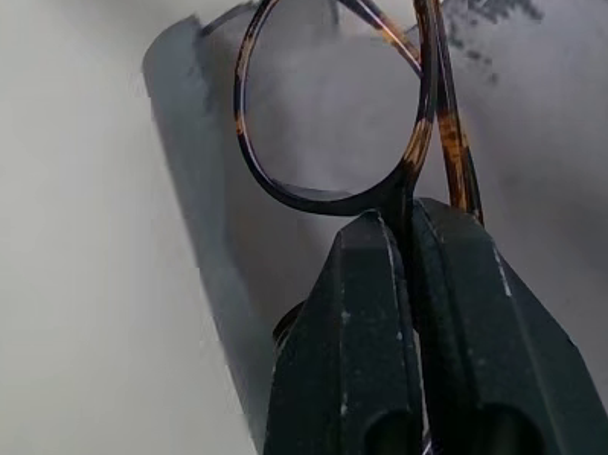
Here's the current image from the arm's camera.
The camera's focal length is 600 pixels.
Operator: Which is the closer of the two, the surface at <384, 277> or the surface at <346, 122>? Return JSON.
Robot: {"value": "surface at <384, 277>"}
Operator: Looking at this photo, what's the depth of the surface at <552, 79>? Use centimeters. Return JSON.
Robot: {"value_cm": 16.3}
Operator: How far does the surface at <165, 128> lie from the point of view of this shot? Use centimeters. Return JSON.
Robot: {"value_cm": 16.4}
Operator: Give me the range from the camera to the surface at <540, 213>. Use centimeters. Return JSON.
Robot: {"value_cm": 14.6}
Operator: Give an estimate of the distance between the surface at <552, 79> and the surface at <540, 213>. Use centimeters. Return JSON.
Robot: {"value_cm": 4.3}
